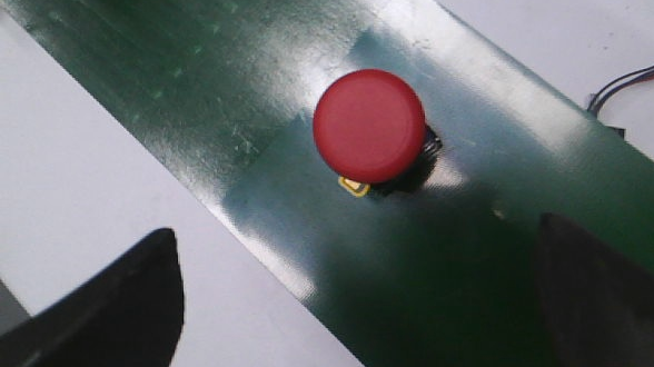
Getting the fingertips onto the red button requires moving 0.00 m right, 0.01 m up and 0.06 m forward.
